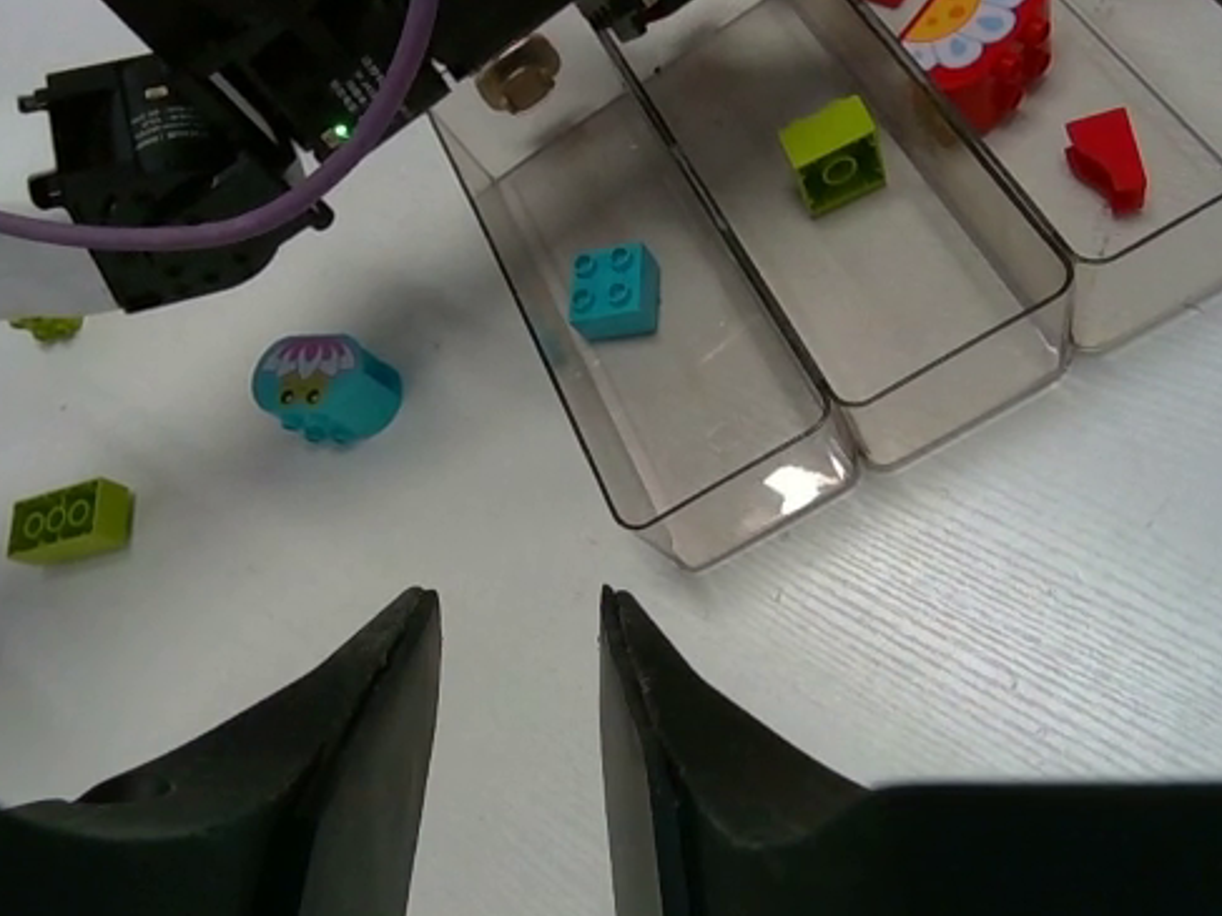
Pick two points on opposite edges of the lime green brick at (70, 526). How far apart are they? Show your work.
Real size ≈ 3.7 cm
Opposite edges: (62, 490), (78, 558)
Size in the image = √((78 - 62)² + (558 - 490)²) = 70 px
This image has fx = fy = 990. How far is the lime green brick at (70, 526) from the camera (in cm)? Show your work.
Distance = focal length · real size / size in the image = 990 · 3.7 / 70 = 52.3 cm
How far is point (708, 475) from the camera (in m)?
0.378
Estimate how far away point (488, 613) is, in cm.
40.1
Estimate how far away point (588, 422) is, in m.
0.408
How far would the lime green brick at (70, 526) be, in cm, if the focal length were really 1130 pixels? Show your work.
Distance = focal length · real size / size in the image = 1130 · 3.7 / 70 = 59.7 cm
